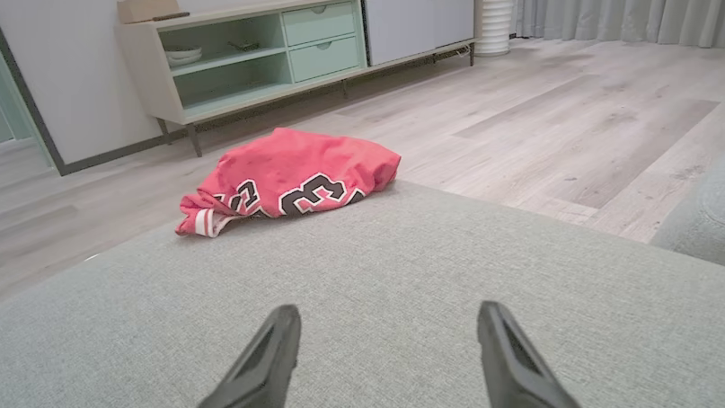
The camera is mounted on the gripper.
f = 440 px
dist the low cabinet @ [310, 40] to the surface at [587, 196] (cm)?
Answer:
147
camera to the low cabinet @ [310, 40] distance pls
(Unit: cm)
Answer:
218
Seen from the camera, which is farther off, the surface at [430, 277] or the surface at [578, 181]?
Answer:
surface at [578, 181]
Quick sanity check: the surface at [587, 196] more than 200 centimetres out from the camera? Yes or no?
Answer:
No.
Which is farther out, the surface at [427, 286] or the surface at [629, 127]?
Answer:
surface at [629, 127]
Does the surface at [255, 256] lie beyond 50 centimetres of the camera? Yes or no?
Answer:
No.
